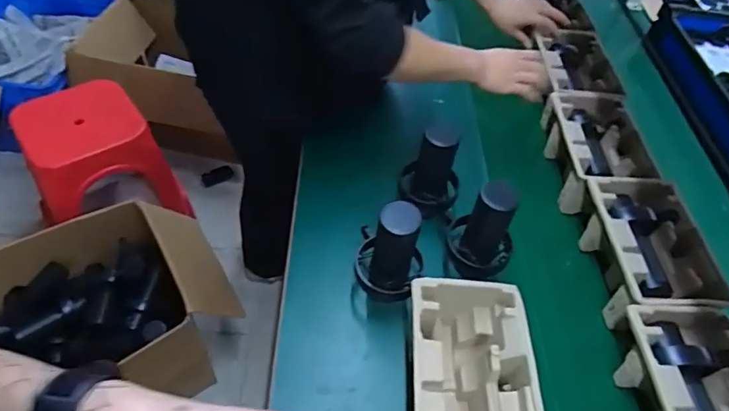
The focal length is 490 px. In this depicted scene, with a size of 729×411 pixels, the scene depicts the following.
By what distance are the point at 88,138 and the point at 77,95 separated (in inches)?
5.45

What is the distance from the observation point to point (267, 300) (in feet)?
4.895

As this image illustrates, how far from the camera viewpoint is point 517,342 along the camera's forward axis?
1.947 ft

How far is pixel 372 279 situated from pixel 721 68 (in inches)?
42.96

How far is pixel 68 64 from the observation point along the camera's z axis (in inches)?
63.90

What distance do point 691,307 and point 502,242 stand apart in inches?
10.13

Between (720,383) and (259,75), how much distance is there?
2.869 ft

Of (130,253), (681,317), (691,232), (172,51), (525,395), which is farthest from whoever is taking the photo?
(172,51)

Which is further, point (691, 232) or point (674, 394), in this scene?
point (691, 232)

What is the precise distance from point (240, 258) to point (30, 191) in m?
0.781

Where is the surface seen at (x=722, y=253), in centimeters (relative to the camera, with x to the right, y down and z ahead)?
(88.1, 11.9, 121.6)

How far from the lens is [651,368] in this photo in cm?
60.7

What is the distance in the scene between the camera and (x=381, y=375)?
63.4 cm

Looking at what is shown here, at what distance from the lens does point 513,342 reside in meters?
0.596

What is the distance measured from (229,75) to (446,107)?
45.7cm

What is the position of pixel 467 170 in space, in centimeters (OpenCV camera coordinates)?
(23.8, -8.1, 113.7)

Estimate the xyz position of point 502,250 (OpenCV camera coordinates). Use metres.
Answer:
(0.206, 0.067, 0.734)

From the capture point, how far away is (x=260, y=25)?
0.844 meters

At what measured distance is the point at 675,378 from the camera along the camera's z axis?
589mm

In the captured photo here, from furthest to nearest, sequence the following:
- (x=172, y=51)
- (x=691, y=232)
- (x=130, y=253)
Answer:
(x=172, y=51) → (x=130, y=253) → (x=691, y=232)

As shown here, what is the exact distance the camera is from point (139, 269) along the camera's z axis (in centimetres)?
121.9

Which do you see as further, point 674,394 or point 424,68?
point 424,68

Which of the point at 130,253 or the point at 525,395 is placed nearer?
the point at 525,395
